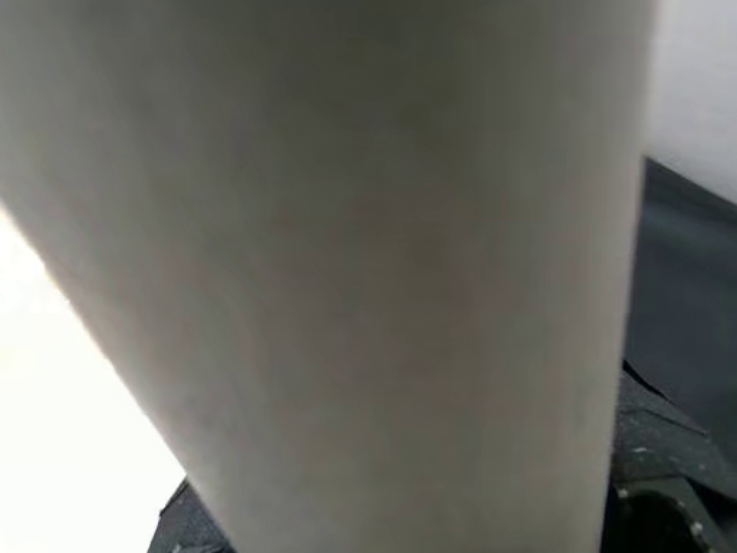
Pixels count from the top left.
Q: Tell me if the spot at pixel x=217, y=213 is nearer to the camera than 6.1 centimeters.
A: Yep.
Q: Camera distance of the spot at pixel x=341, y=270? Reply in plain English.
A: 4.3 centimeters from the camera.
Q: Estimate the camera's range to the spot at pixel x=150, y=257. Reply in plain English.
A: Around 4.4 centimeters.
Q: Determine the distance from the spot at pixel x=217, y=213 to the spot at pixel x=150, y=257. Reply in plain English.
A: Around 0.7 centimeters.
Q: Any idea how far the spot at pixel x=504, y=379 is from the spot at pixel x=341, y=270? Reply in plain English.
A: It's about 1.8 centimeters.
